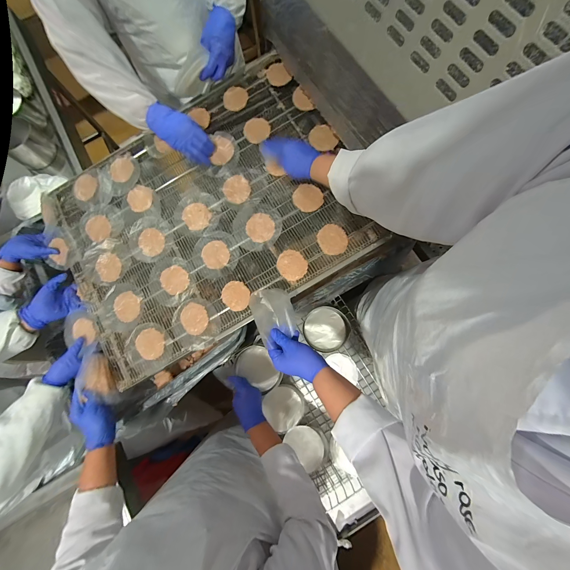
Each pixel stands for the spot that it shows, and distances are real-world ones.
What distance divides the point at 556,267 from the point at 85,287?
88.8 cm

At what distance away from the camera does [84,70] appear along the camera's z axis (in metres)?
0.56

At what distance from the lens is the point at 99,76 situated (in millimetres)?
566

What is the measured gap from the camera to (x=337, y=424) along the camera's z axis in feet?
1.27

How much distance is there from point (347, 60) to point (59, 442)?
3.871 ft

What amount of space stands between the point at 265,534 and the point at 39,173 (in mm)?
1431

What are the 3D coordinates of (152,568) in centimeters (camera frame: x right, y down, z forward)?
(-19.0, 40.7, 36.3)

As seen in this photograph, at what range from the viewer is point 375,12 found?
387 mm

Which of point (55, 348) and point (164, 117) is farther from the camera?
point (55, 348)

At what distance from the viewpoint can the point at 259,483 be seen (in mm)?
603

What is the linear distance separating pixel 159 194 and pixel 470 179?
692 mm

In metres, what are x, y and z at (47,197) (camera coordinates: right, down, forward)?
(-0.693, -0.254, 0.736)

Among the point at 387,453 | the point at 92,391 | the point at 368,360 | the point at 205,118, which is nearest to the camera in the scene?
the point at 387,453

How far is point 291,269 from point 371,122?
1.099 ft

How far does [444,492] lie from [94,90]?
3.053 feet

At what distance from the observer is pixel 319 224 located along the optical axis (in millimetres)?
629

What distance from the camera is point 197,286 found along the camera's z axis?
24.90 inches

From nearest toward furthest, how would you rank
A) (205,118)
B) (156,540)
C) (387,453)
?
1. (387,453)
2. (156,540)
3. (205,118)

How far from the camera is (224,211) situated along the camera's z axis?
647mm

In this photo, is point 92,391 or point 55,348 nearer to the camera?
point 92,391

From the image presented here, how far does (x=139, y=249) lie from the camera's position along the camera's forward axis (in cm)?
65.7

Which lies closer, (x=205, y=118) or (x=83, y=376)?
(x=83, y=376)

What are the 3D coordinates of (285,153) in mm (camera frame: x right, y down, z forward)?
(0, -281, 538)
